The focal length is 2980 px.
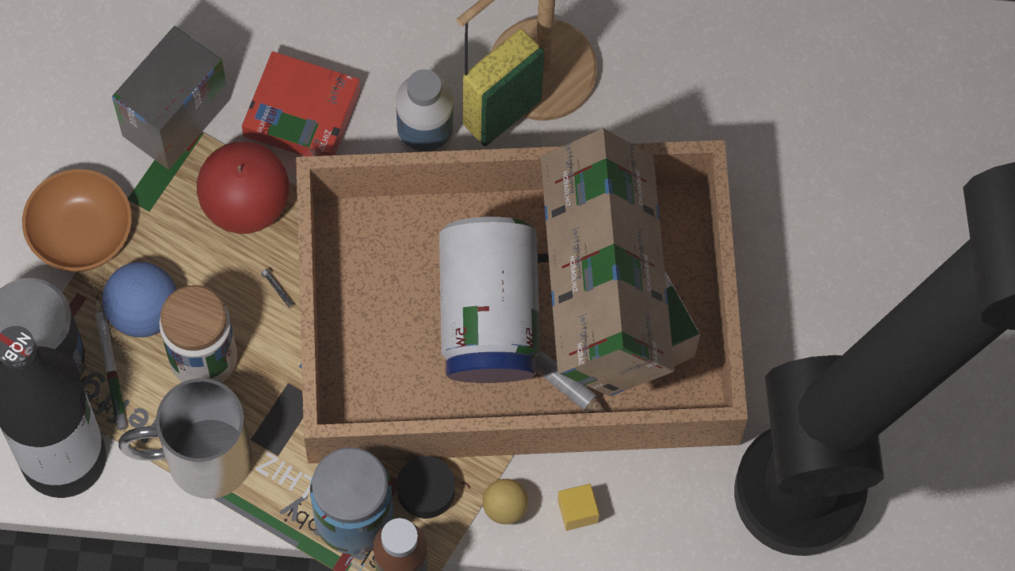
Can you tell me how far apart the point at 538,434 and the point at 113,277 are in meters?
0.399

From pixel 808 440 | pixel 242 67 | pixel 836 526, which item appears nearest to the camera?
pixel 808 440

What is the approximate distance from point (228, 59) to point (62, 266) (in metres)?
0.260

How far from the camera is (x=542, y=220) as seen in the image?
2.689 m

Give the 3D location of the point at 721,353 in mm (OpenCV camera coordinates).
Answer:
(189, 60, 2629)

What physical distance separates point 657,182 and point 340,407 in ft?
1.163

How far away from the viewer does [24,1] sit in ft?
9.062

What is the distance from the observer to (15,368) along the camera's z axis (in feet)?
7.661

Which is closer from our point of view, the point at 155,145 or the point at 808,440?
the point at 808,440

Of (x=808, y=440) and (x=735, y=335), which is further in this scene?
(x=735, y=335)

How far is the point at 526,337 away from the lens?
254.8cm

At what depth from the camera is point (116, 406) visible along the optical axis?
8.581 feet

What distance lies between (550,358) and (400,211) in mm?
199

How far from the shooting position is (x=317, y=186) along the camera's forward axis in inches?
104.94

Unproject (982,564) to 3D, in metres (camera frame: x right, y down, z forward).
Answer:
(0.414, 0.243, 2.590)

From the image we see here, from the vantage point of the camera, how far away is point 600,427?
2.551 m

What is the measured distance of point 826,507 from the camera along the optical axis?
2550 millimetres
